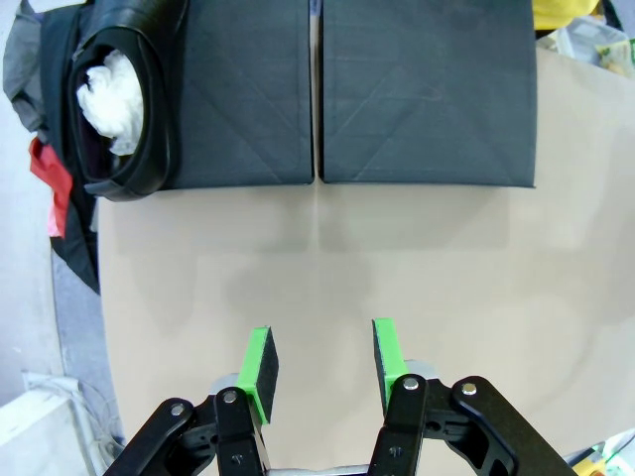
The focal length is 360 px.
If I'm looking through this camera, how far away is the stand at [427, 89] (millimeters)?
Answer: roughly 295 mm
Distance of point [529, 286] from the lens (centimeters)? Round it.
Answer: roughly 39 cm
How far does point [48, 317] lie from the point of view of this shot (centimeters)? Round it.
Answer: roughly 127 cm
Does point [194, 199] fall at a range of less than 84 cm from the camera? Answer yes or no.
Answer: yes
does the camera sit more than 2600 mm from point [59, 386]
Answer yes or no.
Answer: no
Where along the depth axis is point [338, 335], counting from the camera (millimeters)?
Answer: roughly 382 mm
